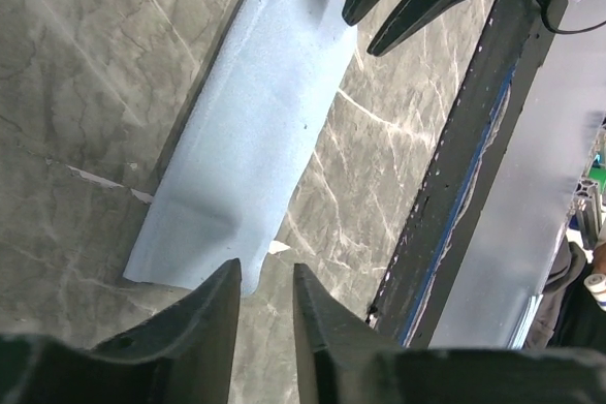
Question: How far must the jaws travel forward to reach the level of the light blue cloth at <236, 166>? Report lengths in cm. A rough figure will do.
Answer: Roughly 4 cm ahead of the tips.

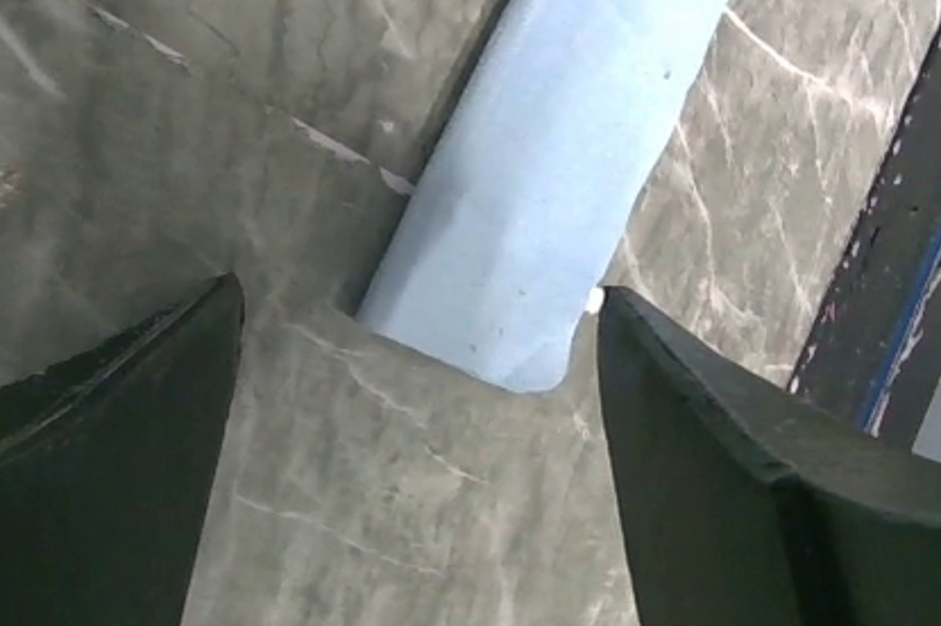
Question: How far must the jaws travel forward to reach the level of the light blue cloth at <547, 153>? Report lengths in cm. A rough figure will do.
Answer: Roughly 5 cm ahead of the tips.

